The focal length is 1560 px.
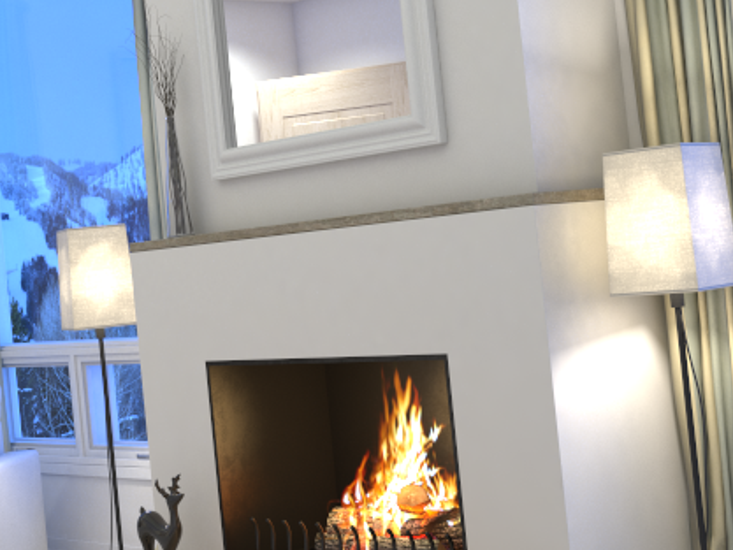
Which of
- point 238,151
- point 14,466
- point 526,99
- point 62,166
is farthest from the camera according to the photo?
point 62,166

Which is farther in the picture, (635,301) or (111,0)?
(111,0)

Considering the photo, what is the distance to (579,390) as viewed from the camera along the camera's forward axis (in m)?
3.60

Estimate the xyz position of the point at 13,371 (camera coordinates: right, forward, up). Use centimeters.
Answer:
(-135, 587, -37)

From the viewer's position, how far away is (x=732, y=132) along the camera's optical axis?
12.0 feet

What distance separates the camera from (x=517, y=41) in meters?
3.65

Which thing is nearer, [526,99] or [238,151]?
[526,99]

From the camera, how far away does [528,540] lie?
11.9ft

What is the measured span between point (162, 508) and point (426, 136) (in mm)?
1427

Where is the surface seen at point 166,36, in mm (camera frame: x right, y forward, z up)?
(-582, 4487, 697)

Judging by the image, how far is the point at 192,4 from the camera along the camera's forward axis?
14.4 ft

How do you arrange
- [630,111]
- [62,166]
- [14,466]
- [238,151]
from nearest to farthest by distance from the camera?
[630,111]
[238,151]
[14,466]
[62,166]

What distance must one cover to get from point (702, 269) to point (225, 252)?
4.44 ft

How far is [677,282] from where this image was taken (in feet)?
11.3

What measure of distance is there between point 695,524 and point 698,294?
1.80 feet

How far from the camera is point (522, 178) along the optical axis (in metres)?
3.66

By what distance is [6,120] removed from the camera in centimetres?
588

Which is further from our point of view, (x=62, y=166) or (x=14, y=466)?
(x=62, y=166)

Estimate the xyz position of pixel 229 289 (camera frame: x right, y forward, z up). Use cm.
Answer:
(-37, 423, -4)

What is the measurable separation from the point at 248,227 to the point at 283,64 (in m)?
0.47

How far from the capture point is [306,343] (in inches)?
159

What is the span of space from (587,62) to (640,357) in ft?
2.35

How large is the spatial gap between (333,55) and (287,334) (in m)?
0.74
